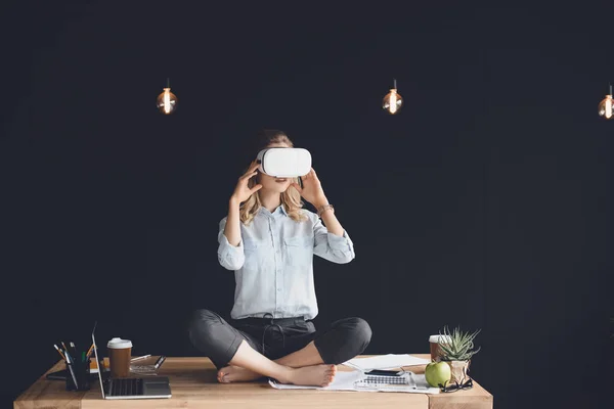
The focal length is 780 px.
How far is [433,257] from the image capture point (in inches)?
173

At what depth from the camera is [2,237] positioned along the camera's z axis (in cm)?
418

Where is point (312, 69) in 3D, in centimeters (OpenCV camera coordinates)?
(3, -76, 434)

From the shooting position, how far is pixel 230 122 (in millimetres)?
4285

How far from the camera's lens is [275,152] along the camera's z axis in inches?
134

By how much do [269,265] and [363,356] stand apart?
27.9 inches

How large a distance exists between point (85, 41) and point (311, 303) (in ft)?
6.35

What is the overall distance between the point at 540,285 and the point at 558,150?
778 mm

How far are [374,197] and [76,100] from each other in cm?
172

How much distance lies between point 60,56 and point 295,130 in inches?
52.4

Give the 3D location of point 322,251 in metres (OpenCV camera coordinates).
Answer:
(0.07, 0.22, 3.59)

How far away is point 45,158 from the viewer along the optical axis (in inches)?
165

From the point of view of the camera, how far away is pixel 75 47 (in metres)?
4.21

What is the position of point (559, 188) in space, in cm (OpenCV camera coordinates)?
(144, -9, 444)

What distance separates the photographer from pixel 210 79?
4285mm

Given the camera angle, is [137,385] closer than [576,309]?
Yes

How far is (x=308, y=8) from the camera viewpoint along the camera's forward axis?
4348mm

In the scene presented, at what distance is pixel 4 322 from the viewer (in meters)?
4.18

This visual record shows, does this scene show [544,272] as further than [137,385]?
Yes

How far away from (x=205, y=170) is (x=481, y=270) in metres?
1.66
